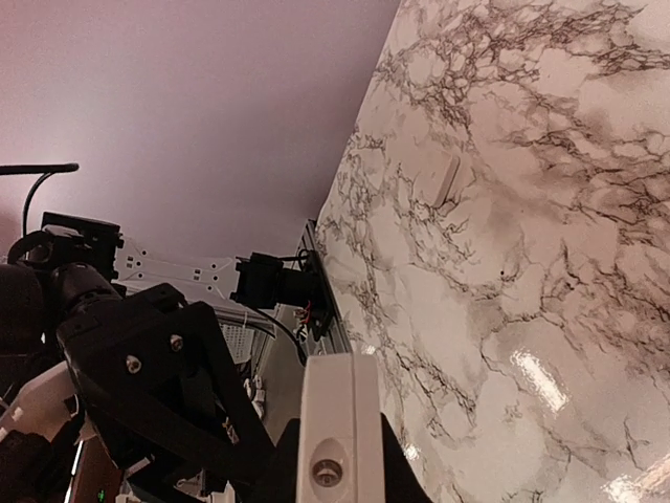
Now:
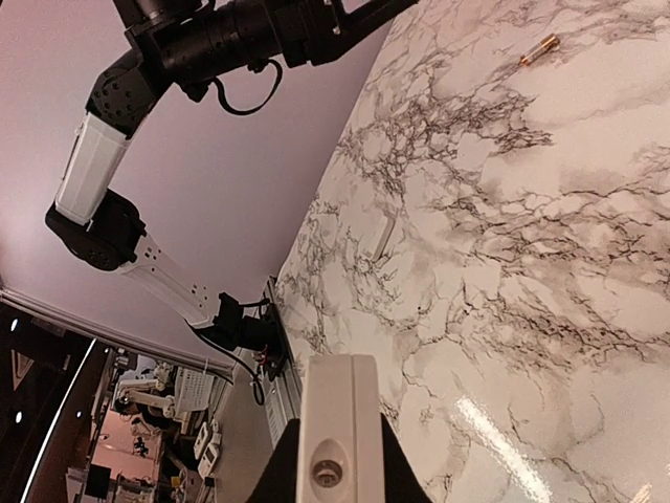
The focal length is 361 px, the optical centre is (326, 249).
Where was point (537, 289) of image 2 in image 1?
[669, 267]
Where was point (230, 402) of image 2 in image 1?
[273, 358]
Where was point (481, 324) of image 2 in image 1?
[591, 305]
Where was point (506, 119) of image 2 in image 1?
[604, 33]
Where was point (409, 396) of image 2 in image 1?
[490, 386]
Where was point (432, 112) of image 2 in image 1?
[497, 25]
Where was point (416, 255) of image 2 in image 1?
[493, 202]
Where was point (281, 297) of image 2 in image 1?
[322, 243]
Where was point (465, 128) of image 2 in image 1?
[546, 43]
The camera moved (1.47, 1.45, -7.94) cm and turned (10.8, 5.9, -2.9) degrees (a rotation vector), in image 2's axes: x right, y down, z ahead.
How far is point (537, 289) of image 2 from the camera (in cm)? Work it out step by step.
Same point in image 1: (669, 267)
Lens distortion: too large to triangulate
Depth by eye ≈ 21.2 cm
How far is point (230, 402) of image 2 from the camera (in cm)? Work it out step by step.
Same point in image 1: (273, 358)
Lens distortion: too large to triangulate
Depth by eye ≈ 83.9 cm
